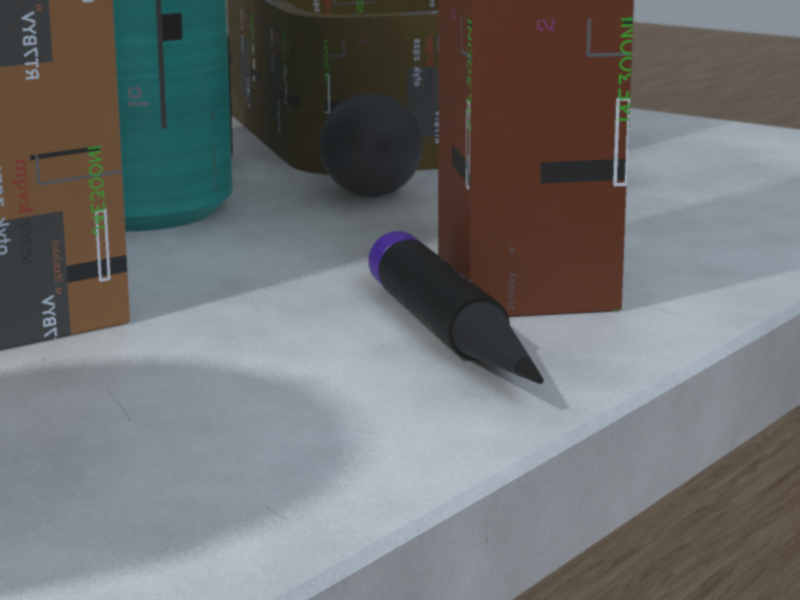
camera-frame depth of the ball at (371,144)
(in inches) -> About 20.4in from the camera.
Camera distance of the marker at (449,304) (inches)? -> Looks like 15.1in.
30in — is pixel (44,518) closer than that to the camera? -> Yes
